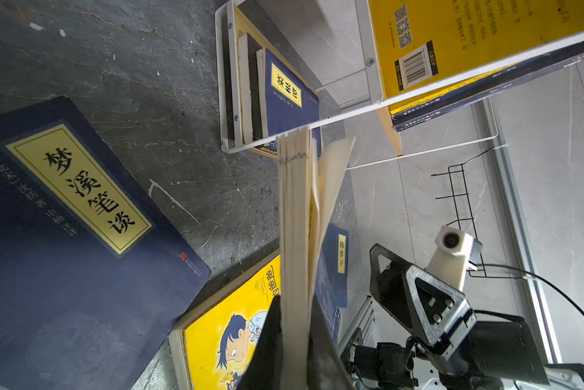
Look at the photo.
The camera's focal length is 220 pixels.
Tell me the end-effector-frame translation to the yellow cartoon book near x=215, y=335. left by 8.2 centimetres / down by 14.3 centimetres / forward by 7.6 centimetres
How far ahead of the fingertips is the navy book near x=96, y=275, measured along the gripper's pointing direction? 5.4 centimetres
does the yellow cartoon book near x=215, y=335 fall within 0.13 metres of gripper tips no
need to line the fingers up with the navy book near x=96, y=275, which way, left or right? left
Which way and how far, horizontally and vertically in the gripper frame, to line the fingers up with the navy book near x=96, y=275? left by 14.3 centimetres / down by 3.7 centimetres
